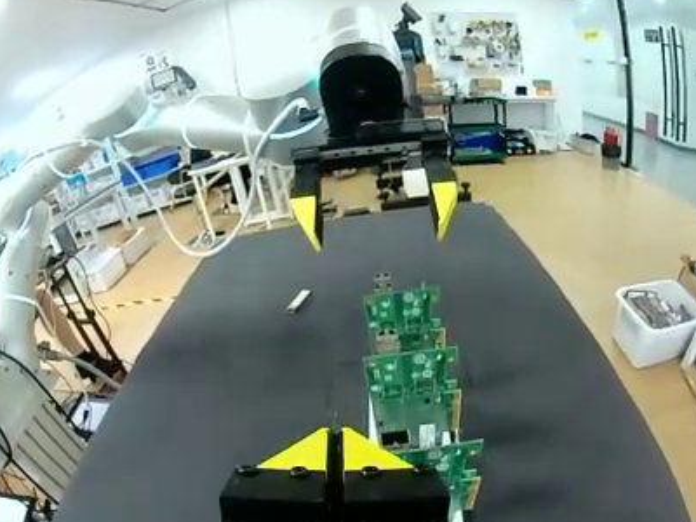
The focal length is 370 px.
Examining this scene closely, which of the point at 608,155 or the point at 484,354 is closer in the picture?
the point at 484,354

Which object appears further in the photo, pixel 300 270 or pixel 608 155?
pixel 608 155

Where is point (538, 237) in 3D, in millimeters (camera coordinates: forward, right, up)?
(2139, 1215, 176)

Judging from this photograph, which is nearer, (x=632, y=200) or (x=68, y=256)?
(x=68, y=256)

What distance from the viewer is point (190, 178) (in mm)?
2822

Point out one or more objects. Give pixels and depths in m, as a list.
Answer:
- module [298,300]: 0.579 m

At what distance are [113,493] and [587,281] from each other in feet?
6.781

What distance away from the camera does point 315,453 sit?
8.9 centimetres

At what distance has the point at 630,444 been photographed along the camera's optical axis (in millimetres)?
244

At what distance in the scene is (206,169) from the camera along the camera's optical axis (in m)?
2.331

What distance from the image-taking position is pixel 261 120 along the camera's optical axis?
469 mm

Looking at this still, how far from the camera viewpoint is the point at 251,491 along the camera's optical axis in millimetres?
68

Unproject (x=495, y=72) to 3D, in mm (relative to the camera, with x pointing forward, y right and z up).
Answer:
(3771, 1734, 2323)

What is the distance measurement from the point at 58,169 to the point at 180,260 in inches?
96.55

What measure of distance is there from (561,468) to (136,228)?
13.296 ft

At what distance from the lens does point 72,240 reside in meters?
1.295

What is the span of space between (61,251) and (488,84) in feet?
14.303

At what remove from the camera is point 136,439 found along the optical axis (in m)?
0.376
